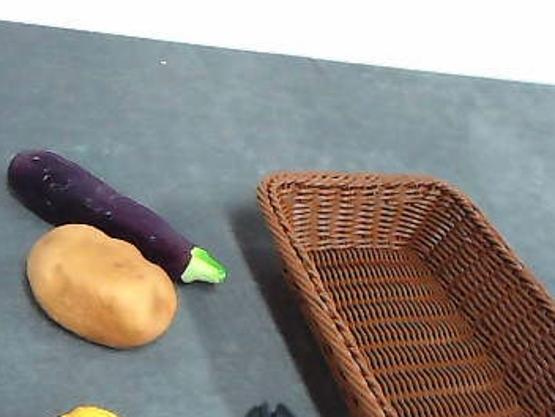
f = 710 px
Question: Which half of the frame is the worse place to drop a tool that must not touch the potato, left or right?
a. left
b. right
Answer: a.

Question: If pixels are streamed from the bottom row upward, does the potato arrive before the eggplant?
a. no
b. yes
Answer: b.

